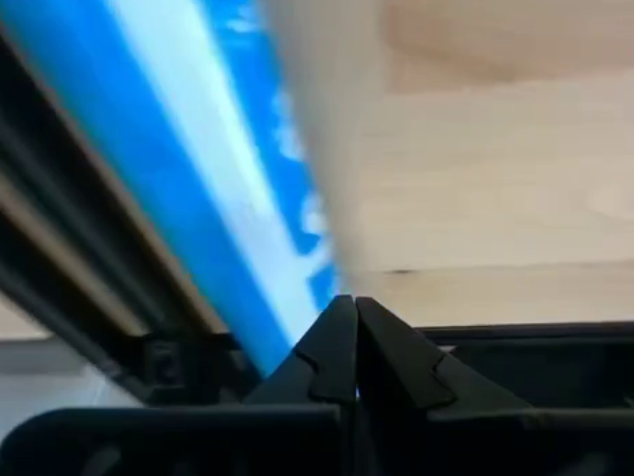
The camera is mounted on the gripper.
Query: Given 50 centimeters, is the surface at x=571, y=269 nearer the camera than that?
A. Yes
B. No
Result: A.
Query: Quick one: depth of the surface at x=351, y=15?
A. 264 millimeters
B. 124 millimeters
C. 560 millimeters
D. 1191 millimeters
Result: B.
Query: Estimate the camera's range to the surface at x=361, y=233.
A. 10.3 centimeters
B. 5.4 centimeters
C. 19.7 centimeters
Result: C.
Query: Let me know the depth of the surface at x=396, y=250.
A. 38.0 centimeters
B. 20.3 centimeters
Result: B.
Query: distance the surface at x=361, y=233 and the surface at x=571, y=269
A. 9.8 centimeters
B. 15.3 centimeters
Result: A.
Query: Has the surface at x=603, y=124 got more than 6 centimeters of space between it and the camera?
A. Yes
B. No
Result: A.
